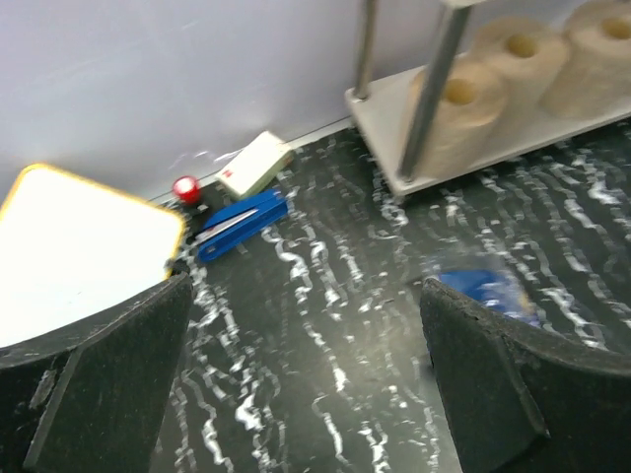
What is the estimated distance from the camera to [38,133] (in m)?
0.463

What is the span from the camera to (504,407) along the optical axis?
0.086 m

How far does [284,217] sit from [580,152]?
0.485m

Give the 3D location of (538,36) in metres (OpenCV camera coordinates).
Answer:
(0.292, -0.256, 0.483)

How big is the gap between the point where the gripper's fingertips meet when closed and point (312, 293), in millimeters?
400

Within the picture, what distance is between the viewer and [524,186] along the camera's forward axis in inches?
23.37

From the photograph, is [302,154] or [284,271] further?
[302,154]

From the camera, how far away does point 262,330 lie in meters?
0.528

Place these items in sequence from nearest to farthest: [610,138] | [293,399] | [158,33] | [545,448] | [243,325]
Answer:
1. [545,448]
2. [158,33]
3. [293,399]
4. [243,325]
5. [610,138]

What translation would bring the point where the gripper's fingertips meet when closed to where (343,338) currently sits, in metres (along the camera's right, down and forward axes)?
(0.049, 0.115, 0.369)

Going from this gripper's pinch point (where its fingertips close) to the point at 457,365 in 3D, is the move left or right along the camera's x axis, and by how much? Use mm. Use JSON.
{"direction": "right", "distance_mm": 45}

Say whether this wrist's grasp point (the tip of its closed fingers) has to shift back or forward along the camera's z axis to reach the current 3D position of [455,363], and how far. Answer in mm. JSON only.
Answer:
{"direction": "back", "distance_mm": 35}

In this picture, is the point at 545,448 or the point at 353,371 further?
the point at 353,371

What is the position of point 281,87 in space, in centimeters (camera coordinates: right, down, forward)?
(-4.0, -22.5, 57.1)

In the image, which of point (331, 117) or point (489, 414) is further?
point (331, 117)

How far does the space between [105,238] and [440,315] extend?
49.8cm

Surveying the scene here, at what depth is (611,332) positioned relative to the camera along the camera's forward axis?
0.502 metres

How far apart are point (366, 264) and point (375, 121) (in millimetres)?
215

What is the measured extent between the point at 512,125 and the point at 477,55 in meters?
0.117

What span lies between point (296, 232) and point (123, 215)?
0.244 metres

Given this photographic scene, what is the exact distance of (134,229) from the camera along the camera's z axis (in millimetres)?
534

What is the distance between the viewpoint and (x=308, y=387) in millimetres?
497

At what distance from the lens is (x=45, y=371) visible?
68mm

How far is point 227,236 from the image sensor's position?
22.17 inches

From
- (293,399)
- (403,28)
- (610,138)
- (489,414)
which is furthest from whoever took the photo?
(610,138)

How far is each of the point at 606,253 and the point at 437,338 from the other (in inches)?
22.27

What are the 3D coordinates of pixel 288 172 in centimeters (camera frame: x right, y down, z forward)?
(-3.2, -10.7, 62.7)
